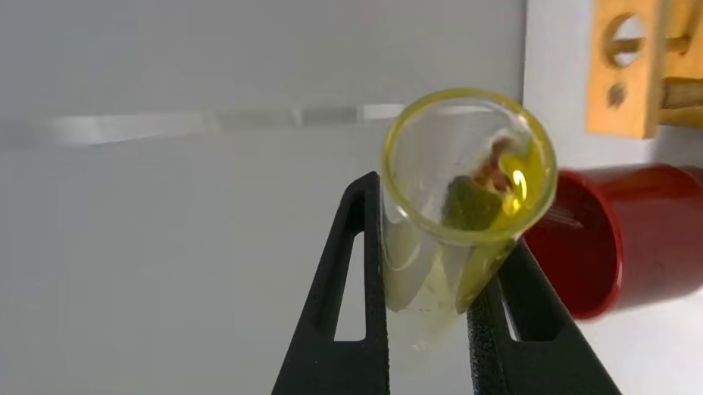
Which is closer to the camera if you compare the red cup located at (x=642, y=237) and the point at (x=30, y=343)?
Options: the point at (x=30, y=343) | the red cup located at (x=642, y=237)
the red cup located at (x=642, y=237)
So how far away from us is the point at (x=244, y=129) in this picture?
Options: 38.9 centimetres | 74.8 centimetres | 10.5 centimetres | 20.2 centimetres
38.9 centimetres
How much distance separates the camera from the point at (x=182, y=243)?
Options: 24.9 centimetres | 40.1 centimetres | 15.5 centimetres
40.1 centimetres
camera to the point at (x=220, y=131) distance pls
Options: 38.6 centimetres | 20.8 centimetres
38.6 centimetres
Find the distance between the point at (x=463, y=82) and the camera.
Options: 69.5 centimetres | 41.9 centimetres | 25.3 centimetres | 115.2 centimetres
41.9 centimetres
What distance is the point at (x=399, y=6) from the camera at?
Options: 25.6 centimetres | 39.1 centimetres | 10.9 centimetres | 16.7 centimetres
39.1 centimetres
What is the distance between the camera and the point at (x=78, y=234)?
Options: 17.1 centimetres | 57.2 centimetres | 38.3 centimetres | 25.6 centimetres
38.3 centimetres
